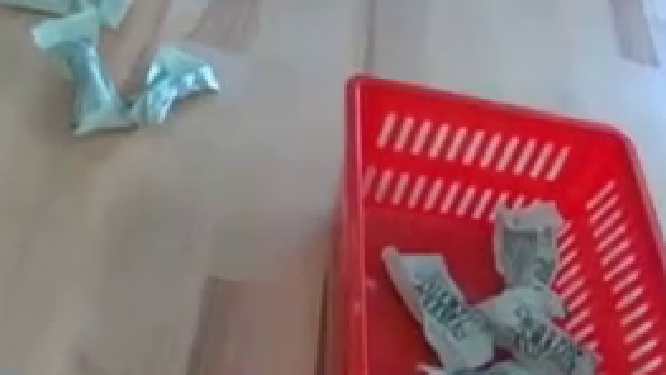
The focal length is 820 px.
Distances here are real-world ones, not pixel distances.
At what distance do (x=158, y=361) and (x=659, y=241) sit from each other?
0.17 metres

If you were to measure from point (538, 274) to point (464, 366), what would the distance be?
5.5cm

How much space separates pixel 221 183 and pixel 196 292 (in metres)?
0.06

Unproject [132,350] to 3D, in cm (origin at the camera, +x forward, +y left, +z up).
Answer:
(26.8, 6.7, -5.5)

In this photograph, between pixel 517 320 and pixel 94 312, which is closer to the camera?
pixel 94 312

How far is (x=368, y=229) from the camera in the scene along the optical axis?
33.2 centimetres

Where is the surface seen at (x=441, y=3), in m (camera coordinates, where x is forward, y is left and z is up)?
(0.462, -0.057, 0.097)

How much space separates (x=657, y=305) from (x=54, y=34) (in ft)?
0.82

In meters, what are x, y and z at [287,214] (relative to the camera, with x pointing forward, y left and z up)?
(0.330, 0.019, -0.011)

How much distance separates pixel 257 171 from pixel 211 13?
101mm

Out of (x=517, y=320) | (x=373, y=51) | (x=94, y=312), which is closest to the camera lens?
(x=94, y=312)

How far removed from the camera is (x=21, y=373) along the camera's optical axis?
251 mm

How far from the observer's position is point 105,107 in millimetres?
327

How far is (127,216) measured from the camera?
0.31 meters

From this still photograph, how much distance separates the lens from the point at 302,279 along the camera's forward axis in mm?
309

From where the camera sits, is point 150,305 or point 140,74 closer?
point 150,305

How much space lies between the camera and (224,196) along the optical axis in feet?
1.07

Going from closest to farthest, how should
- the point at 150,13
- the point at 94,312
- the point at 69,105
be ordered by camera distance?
1. the point at 94,312
2. the point at 69,105
3. the point at 150,13

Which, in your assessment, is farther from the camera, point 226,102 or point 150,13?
point 150,13

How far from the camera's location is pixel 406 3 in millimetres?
453

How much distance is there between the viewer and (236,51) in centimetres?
38.8

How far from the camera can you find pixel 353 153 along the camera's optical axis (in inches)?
10.97

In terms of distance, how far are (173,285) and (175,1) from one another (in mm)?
166
